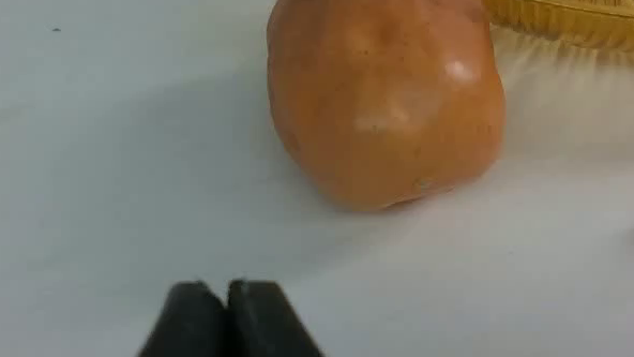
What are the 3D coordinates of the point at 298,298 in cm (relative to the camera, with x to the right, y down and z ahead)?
(-0.5, 3.4, 27.6)

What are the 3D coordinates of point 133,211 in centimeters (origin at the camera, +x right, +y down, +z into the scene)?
(-5.7, 1.1, 30.0)

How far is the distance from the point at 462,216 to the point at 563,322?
0.04m

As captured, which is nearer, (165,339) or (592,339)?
(165,339)

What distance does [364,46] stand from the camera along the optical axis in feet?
0.83

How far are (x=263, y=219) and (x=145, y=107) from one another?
0.07 meters

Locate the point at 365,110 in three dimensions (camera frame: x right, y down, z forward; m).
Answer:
(0.013, -0.018, 0.252)

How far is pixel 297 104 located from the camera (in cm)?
26.4

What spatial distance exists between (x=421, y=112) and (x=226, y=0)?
0.14 meters

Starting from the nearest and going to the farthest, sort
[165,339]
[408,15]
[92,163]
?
[165,339], [408,15], [92,163]

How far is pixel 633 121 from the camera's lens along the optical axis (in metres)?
0.32

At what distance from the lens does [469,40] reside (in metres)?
0.26

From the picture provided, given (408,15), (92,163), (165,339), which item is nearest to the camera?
(165,339)

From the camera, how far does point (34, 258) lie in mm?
288

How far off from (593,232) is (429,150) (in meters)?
0.06

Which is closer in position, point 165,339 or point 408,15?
point 165,339

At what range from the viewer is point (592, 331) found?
10.55 inches

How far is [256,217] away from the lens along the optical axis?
0.977 ft

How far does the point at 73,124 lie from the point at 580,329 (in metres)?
0.17

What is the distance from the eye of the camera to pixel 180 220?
0.30 meters

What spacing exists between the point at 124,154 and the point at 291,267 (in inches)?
2.88

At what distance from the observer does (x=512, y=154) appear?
1.027 ft
